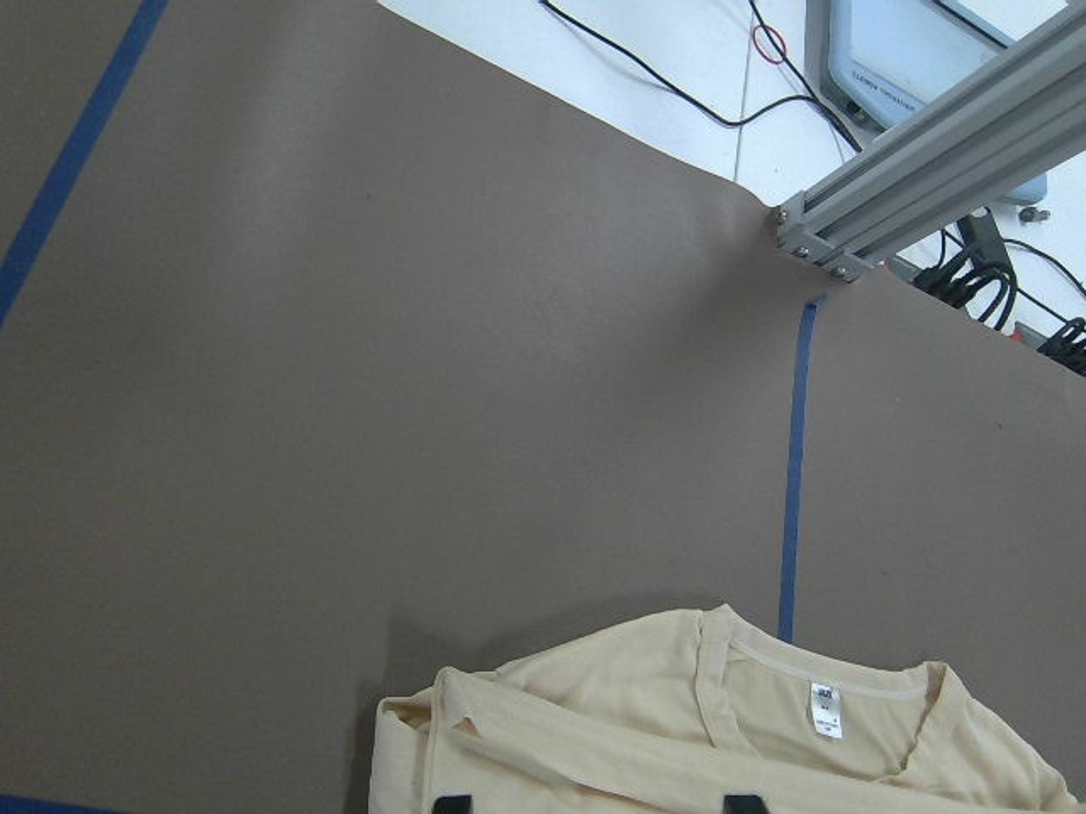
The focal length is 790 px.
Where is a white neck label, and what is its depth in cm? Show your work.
Location: (823, 696)
Edge pixels: (825, 685), (827, 736)
Size in pixels = sqrt((827 - 825)^2 + (736 - 685)^2) = 51 px
Actual size: about 2.6 cm
Depth = focal length * actual size / size in pixels = 790 * 2.6 / 51 = 40.3 cm
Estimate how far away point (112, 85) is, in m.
0.35
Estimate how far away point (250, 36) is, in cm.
38.4
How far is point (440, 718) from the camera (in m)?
0.33
